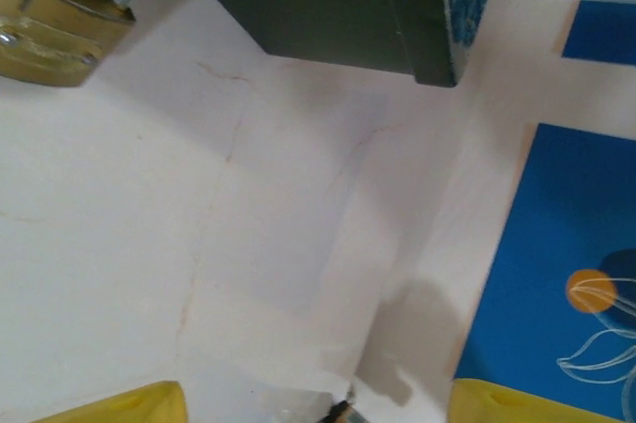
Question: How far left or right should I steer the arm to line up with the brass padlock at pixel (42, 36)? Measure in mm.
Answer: 59 left

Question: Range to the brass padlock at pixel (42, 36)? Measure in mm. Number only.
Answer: 88

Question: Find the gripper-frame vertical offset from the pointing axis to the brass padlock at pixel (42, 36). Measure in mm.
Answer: 73 up

